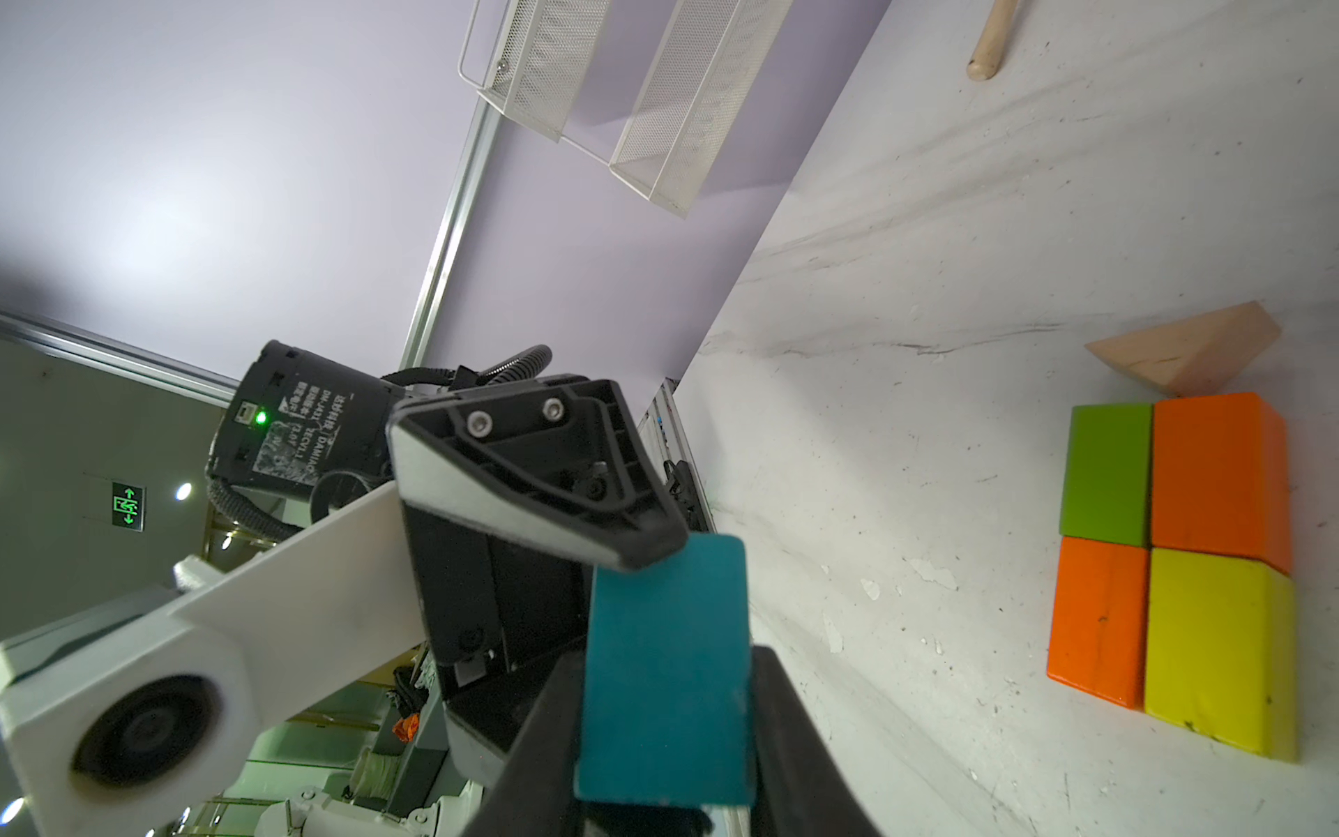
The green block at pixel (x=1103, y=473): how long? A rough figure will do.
60 mm

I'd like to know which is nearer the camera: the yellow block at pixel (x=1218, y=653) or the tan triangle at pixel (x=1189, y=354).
the yellow block

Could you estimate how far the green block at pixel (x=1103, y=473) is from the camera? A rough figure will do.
214 mm

